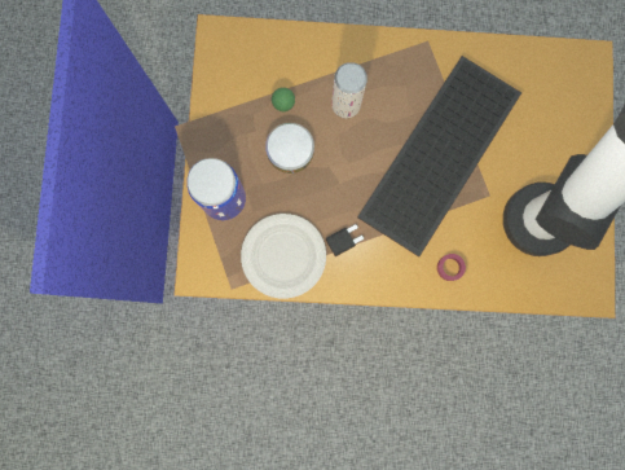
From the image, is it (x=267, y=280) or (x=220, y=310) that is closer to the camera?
(x=267, y=280)

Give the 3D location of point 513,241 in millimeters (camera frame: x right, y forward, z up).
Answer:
(353, 1090, -11)

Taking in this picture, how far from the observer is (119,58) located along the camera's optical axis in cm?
129.9

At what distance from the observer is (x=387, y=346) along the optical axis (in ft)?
5.869

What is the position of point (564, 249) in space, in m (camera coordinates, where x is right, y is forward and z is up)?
(0.439, 1.075, -0.025)

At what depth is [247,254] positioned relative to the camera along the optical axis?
3.572ft

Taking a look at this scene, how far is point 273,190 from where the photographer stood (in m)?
1.116

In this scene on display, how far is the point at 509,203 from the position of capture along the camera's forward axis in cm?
108.8

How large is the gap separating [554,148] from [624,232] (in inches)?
34.24

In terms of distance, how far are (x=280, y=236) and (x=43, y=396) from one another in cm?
105.8

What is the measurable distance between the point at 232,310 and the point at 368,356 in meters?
0.411

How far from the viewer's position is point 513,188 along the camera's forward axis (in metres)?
1.120

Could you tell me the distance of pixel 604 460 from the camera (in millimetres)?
1752

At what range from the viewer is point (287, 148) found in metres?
1.091

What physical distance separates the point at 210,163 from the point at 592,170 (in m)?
0.545
